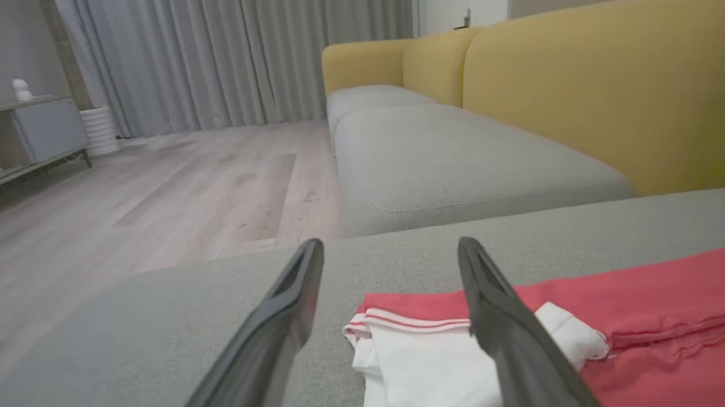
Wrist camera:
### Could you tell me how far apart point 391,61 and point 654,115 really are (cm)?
Approx. 227.6 centimeters.

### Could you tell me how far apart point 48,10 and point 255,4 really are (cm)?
Approx. 151.0 centimeters.

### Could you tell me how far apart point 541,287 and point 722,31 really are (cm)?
Approx. 61.8 centimeters.

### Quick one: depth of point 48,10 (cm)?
Approx. 247.7 centimeters.

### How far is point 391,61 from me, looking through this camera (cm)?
Approx. 266.3 centimeters.

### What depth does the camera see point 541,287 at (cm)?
Approx. 25.9 centimeters.

